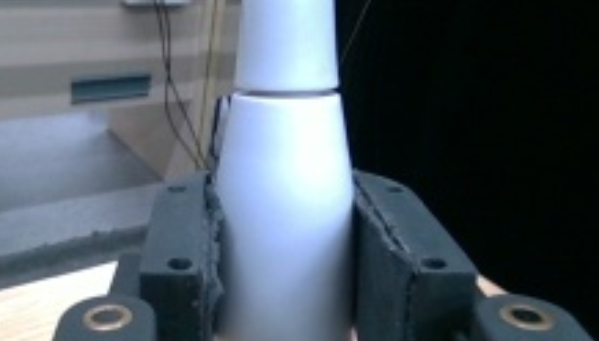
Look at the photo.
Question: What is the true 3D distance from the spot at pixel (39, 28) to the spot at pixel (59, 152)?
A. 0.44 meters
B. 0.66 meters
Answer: B. 0.66 meters

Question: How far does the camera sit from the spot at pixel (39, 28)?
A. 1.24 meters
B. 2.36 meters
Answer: A. 1.24 meters

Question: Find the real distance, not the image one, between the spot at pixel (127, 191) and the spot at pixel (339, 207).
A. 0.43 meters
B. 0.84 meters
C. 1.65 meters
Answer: C. 1.65 meters

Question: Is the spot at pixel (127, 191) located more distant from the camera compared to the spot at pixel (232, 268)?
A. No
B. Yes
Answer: B. Yes

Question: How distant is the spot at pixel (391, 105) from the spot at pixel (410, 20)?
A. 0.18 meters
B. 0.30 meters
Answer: A. 0.18 meters

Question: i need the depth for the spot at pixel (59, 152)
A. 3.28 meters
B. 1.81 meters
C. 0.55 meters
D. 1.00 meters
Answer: B. 1.81 meters

